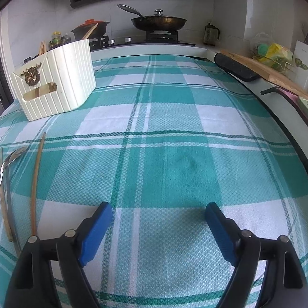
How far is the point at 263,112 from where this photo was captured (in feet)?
0.762

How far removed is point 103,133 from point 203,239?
167mm

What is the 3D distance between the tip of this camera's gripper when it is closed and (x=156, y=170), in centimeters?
3.4

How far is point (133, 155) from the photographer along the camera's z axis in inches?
6.11

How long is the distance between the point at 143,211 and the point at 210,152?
0.097 metres

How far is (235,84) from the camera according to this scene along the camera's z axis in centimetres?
32.5

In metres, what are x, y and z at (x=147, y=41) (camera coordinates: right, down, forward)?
(-0.036, -0.597, 0.599)

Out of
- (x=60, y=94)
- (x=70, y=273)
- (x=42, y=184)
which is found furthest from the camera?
(x=60, y=94)

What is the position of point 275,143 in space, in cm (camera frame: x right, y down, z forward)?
(19.1, -2.1, 17.0)

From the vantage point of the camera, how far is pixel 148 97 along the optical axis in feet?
0.808

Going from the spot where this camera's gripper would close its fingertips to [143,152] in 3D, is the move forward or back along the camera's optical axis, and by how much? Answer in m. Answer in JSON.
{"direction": "forward", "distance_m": 0.032}

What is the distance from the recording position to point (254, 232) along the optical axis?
93 mm

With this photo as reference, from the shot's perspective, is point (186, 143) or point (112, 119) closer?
point (186, 143)

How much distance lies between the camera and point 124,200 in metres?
0.121

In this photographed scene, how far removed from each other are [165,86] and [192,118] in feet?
0.403

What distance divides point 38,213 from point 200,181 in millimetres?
170

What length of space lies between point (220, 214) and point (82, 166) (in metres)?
0.142

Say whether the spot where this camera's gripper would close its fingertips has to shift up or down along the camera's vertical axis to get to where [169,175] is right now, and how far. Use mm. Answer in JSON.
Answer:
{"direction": "up", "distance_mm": 25}

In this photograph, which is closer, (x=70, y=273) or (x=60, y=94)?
(x=70, y=273)

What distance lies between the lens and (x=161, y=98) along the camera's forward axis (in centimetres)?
24.1

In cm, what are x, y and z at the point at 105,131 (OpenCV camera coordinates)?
(-6.5, -3.1, 18.6)

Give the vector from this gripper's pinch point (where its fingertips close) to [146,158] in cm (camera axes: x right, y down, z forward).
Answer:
(-1.2, -4.0, 2.6)

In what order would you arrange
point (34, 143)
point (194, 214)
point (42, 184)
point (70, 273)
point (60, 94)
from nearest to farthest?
point (70, 273), point (194, 214), point (42, 184), point (34, 143), point (60, 94)

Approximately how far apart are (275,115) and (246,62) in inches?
7.11

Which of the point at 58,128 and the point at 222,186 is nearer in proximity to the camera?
the point at 222,186

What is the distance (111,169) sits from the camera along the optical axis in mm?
144

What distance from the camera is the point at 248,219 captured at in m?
0.102
